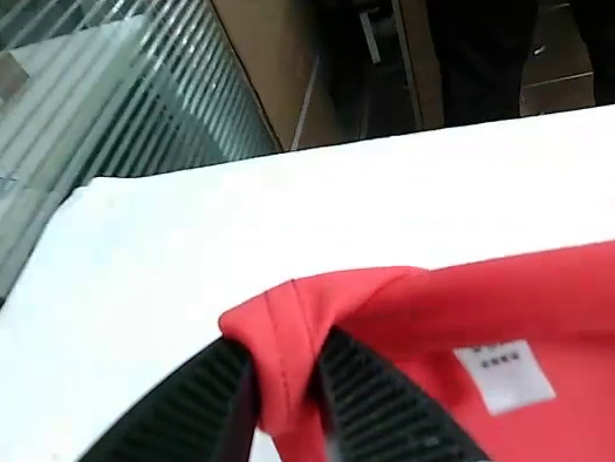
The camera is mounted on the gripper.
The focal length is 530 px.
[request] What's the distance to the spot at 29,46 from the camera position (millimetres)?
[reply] 713 millimetres
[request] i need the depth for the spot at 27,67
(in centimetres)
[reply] 70.4 centimetres
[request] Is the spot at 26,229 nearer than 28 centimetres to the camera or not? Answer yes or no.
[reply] No
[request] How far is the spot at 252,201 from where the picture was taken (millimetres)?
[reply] 555 millimetres
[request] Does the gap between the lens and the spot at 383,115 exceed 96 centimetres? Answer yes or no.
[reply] Yes
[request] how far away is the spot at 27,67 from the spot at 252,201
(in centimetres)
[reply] 38.6 centimetres
